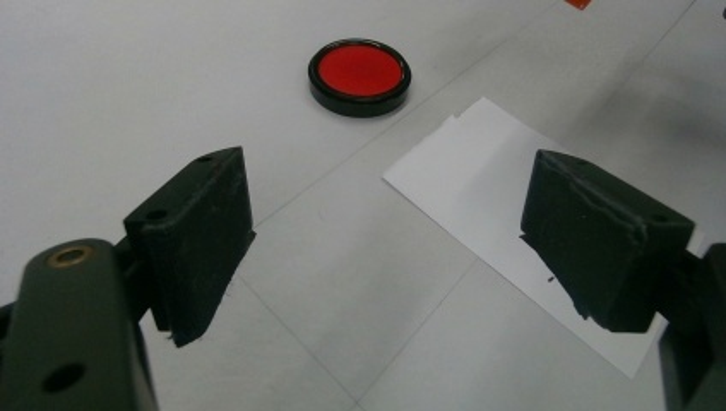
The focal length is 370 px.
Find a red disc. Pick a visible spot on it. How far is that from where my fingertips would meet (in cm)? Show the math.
Where the fingertips would meet: pixel (379, 189), depth ≈ 10.8 cm
Red disc: pixel (358, 71), depth ≈ 24.7 cm
Forward = object depth - fingertip depth = 24.7 - 10.8 = 13.9 cm
Right of the fingertips ≈ -0.8 cm
Down from the fingertips ≈ -8.5 cm
Distance = √(forward² + right² + down²) = √(13.9² + (-0.8)² + (-8.5)²) = 16.3 cm
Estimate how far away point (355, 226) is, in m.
0.193
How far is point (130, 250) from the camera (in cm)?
7.1
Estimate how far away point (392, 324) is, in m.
0.166
